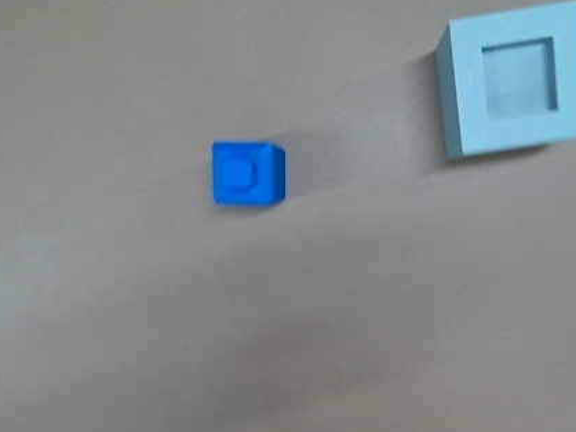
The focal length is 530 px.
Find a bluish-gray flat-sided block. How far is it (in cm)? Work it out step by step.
Location: (513, 75)
Endpoints: (504, 13), (525, 146)
Size in pixels = √((525 − 504)² + (146 − 13)²) = 135 px
Physical size ≈ 9.2 cm
Distance from the camera = focal length × physical size ÷ size in pixels = 530 × 9.2 ÷ 135 = 36.1 cm
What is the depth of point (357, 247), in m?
0.481
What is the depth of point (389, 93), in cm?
45.4
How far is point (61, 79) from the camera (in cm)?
46.2
